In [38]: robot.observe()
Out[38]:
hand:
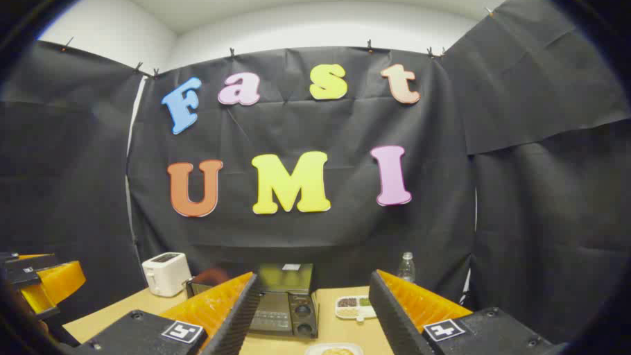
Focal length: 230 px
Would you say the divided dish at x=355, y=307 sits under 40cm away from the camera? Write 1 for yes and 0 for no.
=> 0
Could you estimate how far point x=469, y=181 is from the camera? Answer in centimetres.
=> Approximately 93.5cm.
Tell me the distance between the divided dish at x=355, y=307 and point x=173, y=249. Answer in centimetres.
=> Approximately 91.4cm.
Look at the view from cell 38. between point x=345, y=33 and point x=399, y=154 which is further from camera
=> Point x=345, y=33.
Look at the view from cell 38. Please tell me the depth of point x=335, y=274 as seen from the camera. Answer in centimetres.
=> Approximately 90.7cm.
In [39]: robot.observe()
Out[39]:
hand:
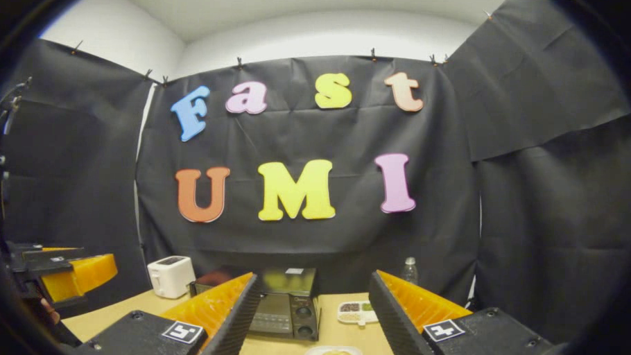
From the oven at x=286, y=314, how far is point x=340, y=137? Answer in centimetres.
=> Approximately 87.7cm.
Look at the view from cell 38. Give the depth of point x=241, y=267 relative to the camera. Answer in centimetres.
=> Approximately 63.1cm.
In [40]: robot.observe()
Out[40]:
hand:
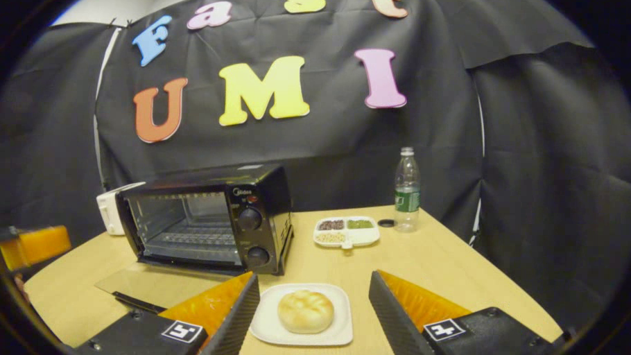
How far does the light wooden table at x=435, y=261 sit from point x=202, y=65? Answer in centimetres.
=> Approximately 110.1cm.
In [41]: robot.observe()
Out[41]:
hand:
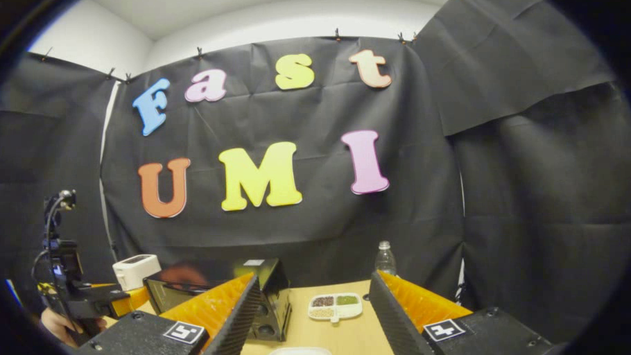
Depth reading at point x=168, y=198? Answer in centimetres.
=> Approximately 86.4cm.
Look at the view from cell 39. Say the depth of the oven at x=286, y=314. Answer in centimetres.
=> Approximately 45.1cm.
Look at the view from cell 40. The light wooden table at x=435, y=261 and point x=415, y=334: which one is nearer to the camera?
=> Point x=415, y=334.
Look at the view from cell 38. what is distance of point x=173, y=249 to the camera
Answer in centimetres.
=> Approximately 89.9cm.
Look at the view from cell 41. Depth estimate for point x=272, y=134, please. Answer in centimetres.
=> Approximately 95.3cm.
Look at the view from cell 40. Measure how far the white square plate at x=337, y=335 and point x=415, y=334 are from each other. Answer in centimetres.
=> Approximately 21.2cm.
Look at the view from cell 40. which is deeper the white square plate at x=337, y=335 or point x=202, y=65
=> Point x=202, y=65.
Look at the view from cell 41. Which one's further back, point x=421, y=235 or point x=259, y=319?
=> Point x=421, y=235.
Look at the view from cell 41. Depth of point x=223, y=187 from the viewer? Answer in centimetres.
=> Approximately 90.2cm.
